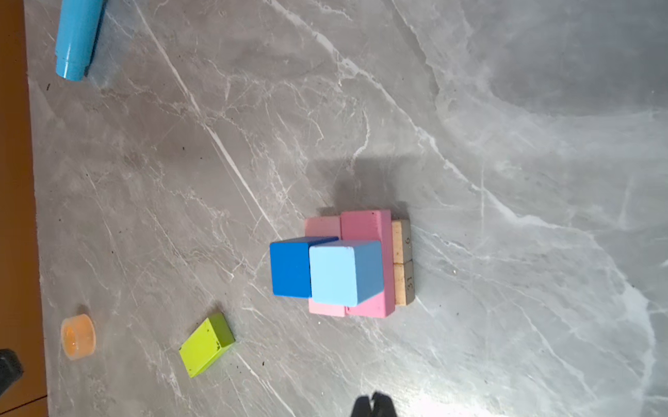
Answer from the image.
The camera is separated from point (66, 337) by 493 millimeters.
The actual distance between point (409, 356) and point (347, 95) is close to 174 millimeters.
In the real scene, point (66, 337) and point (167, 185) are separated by 278 millimeters, point to point.
